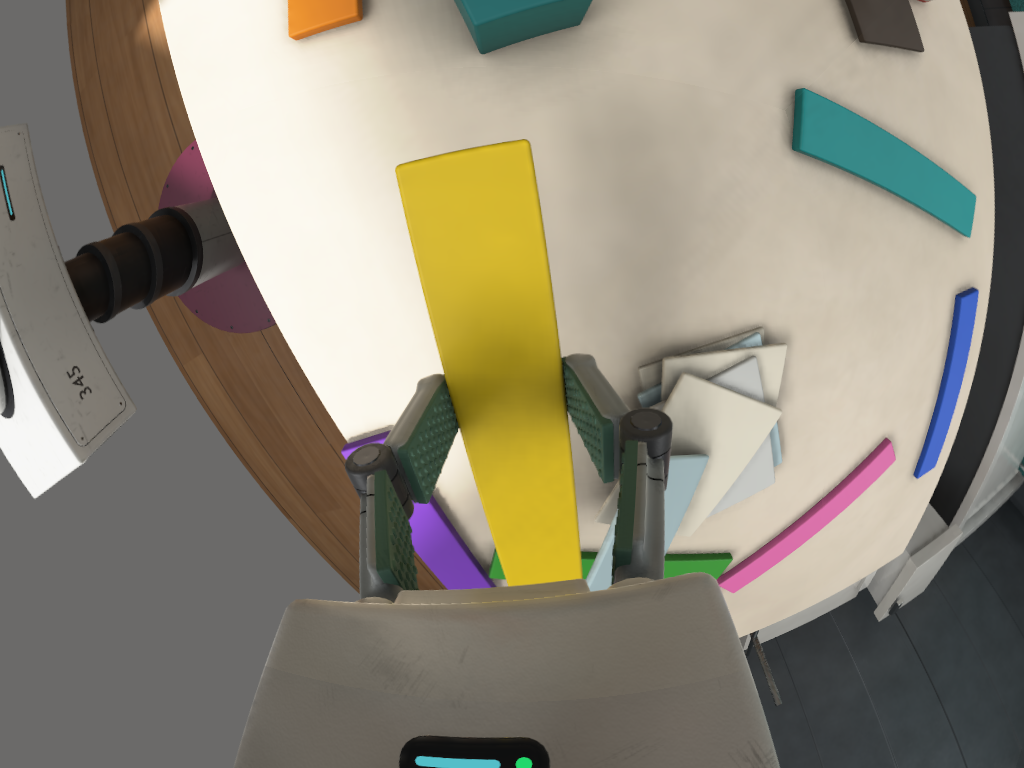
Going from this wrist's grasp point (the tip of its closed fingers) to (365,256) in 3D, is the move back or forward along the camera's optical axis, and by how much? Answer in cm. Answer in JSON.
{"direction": "forward", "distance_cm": 6.9}

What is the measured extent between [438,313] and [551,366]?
0.046m

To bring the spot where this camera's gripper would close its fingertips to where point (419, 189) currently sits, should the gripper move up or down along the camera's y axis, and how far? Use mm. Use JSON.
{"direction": "up", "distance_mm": 71}

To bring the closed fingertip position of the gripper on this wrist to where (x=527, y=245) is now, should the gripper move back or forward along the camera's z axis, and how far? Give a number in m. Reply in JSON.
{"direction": "back", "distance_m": 0.030}

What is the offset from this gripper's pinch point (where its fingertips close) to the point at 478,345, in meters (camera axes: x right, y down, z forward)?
(-0.011, -0.021, -0.012)

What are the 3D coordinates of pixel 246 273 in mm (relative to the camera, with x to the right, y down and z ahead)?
(-569, -237, 716)

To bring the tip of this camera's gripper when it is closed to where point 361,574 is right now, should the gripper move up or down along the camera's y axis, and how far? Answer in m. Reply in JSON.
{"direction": "down", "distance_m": 0.040}

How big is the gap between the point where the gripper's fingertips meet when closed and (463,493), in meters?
0.184

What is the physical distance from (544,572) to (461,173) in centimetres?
20.3

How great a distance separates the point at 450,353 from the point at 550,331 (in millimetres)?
37

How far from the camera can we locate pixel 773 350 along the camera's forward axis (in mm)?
242

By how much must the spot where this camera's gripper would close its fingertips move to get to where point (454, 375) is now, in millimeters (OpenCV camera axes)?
(-21, -11, -6)

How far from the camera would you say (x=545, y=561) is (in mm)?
208

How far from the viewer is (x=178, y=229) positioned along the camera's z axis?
470 millimetres

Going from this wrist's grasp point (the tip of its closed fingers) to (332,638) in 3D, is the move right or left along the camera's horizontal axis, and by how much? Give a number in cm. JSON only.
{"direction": "left", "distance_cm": 2.8}

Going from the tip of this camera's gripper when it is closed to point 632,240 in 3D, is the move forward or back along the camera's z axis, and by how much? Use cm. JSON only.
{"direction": "forward", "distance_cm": 6.6}

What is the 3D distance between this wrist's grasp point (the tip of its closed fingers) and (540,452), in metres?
0.028

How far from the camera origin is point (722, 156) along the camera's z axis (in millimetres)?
196

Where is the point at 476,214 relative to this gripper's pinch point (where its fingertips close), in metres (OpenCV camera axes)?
(-0.010, -0.062, -0.035)

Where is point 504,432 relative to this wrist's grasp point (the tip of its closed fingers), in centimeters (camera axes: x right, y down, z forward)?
(-0.2, 1.2, 0.7)
